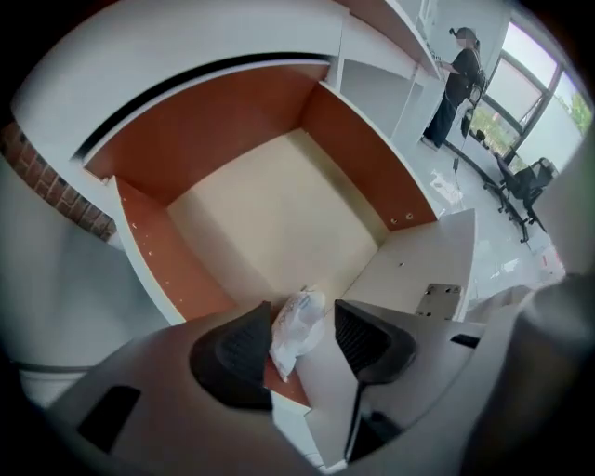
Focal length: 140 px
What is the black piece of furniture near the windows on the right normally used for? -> It is a chair, which is normally used for sitting.
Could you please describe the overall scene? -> A wide-angle view shows two dark gripper fingertips around a crumpled, whitish plastic packet, with an open drawer that has reddish-brown inner sides and a pale base. In the background, a person in dark clothing and a cap stands in a bright room with a shiny floor, large windows and a black chair.
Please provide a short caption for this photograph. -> Gripper holding a plastic packet over an open drawer
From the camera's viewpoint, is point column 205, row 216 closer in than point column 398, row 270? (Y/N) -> N
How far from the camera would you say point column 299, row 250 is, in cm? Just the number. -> 21.5
